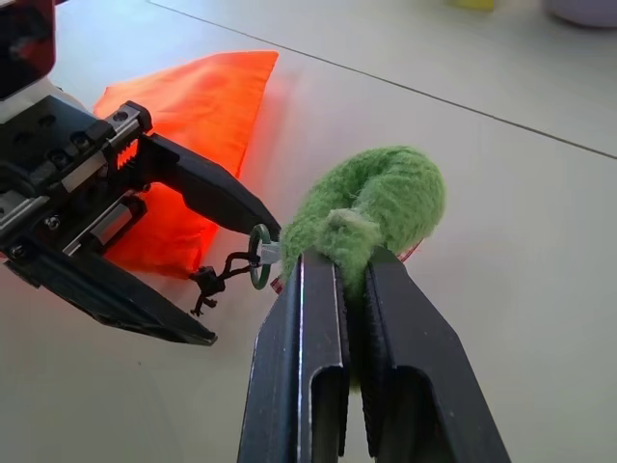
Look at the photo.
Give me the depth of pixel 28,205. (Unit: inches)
4.9
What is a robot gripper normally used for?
Grasping and holding objects.
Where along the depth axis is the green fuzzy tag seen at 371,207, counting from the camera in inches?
4.0
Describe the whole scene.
Two dark robot grippers are working over a pale tabletop. The one at the bottom holds a fuzzy green item, while the one on the left is open around a small ring and dark cord attached to it. A bright orange item that looks like fabric lies behind the left gripper, and parts of a yellow and a purple object show at the top edge.
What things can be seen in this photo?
There are two dark robot grippers, a fuzzy green item with a small ring attached, a bright orange item that looks like fabric, and parts of a yellow and a purple object on a pale surface.
